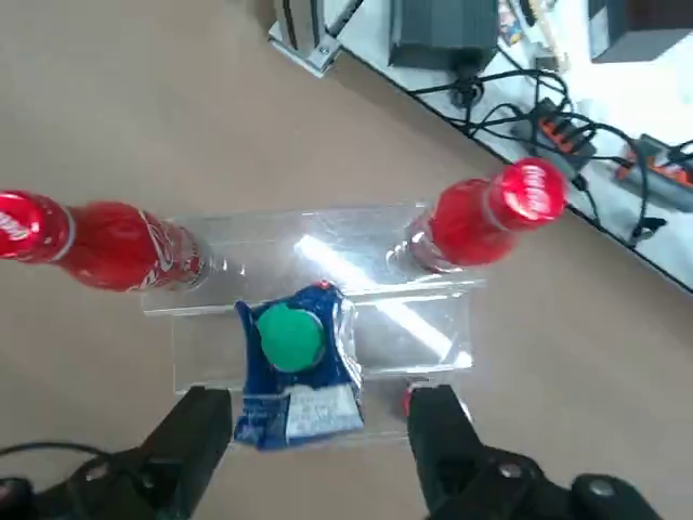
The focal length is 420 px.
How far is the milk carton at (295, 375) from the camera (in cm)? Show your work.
Physical size ≈ 7.6 cm
Endpoints: (292, 296), (299, 445)
Size in the image = √((299 - 292)² + (445 - 296)²) = 149 px
Depth = focal length · physical size / size in the image = 420 · 7.6 / 149 = 21.4 cm
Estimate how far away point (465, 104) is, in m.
0.505
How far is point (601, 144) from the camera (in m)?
0.510
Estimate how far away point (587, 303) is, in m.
0.504
